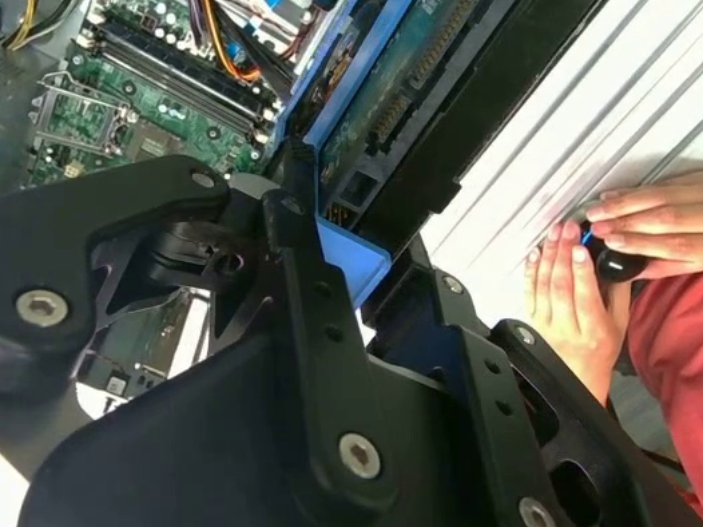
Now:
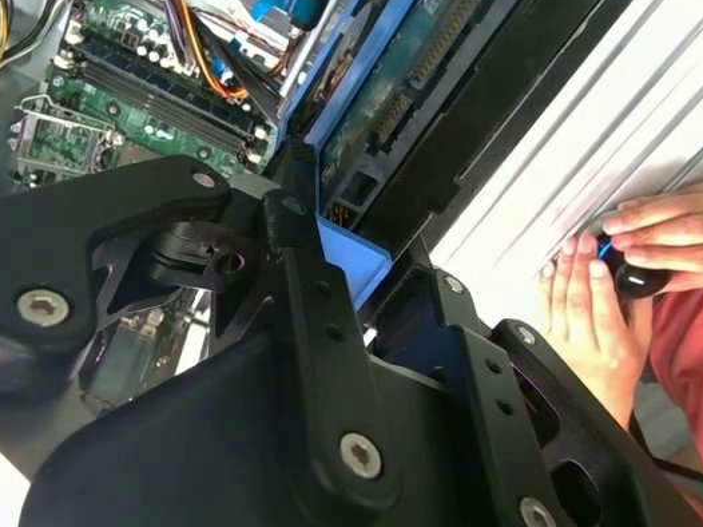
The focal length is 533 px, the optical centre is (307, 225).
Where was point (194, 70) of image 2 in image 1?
[208, 52]
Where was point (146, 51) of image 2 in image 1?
[163, 33]
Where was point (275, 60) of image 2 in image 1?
[285, 47]
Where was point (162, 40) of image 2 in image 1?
[179, 24]
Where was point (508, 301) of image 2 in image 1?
[498, 290]
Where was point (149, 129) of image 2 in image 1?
[162, 108]
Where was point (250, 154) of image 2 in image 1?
[258, 134]
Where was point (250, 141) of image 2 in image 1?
[258, 122]
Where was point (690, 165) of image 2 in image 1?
[667, 159]
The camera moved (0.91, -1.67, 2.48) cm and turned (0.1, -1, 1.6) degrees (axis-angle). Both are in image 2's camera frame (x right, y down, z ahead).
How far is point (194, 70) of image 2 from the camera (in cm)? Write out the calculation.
Same point in image 1: (208, 52)
Lens distortion: small
With the camera's turn undone = (208, 52) rotated by (-0.1, 1, -1.6) degrees = (213, 56)
Disparity in x = 213 - 194 = 19 px
Pixels from centre = 213 - 307 = -94 px
Depth = (focal length * move right - pixels from centre * move ahead) / disparity = (533 * 0.91 - (-94) * 2.48) / 19 = (485.03 - (-233.12)) / 19 = 718.15 / 19 = 37.8 cm
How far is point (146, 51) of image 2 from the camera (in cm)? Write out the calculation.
Same point in image 1: (163, 33)
Lens distortion: small
With the camera's turn undone = (163, 33) rotated by (-0.1, 1, -1.6) degrees = (168, 39)
Disparity in x = 168 - 146 = 22 px
Pixels from centre = 168 - 307 = -139 px
Depth = (focal length * move right - pixels from centre * move ahead) / disparity = (533 * 0.91 - (-139) * 2.48) / 22 = (485.03 - (-344.72)) / 22 = 829.75 / 22 = 37.7 cm
